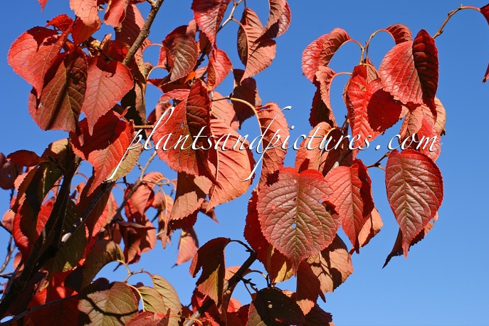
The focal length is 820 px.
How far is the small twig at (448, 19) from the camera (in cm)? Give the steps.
Edge pixels: (432, 36), (477, 7)
Physical size ~ 6.5 cm
Size in the image = sqrt((477 - 432)**2 + (36 - 7)**2) = 54 px
Distance from the camera = focal length * physical size / size in the image = 820 * 6.5 / 54 = 98.7 cm
